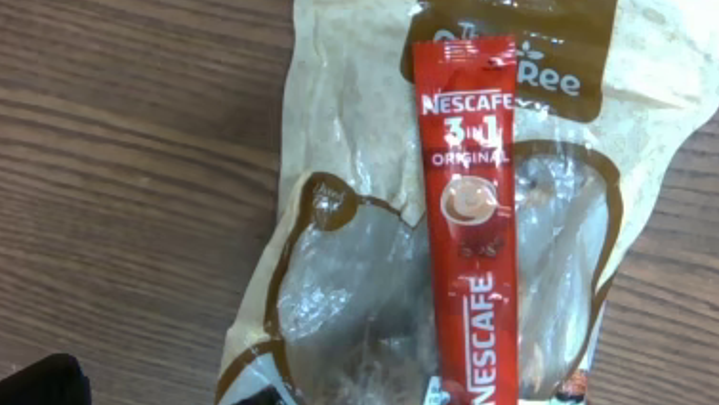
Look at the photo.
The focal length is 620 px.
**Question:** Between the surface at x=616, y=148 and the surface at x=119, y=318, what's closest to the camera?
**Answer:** The surface at x=616, y=148.

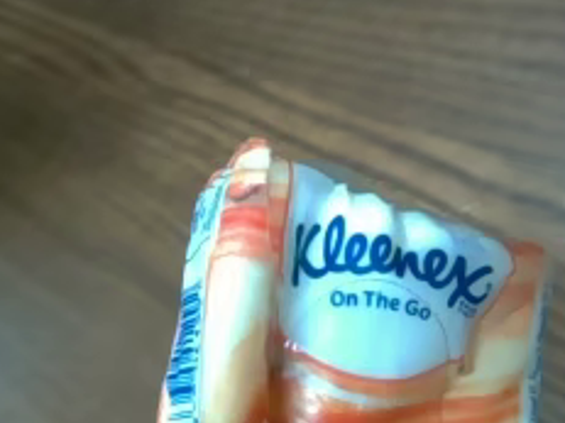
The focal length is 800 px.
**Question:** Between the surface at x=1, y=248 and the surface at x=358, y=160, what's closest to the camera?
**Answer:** The surface at x=358, y=160.

